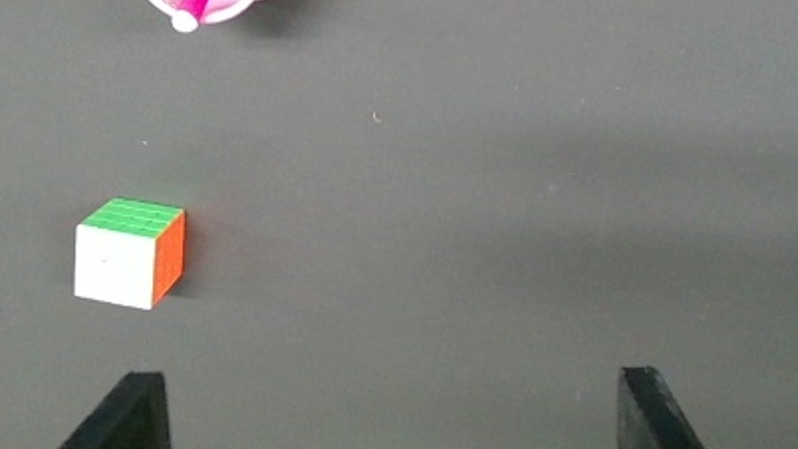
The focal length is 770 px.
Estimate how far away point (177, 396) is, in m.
0.671
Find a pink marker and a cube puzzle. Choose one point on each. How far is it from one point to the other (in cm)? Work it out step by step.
Pink marker: pixel (189, 12), depth: about 46.3 cm
Cube puzzle: pixel (132, 239), depth: about 56.6 cm
Difference across the image: about 17.0 cm
Depth difference = 56.6 - 46.3 = 10.3 cm
Straight-line distance = sqrt(difference across the image^2 + depth difference^2) = sqrt(17.0^2 + 10.3^2) = 19.9 cm
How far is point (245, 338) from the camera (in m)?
0.650
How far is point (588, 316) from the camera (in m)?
0.625
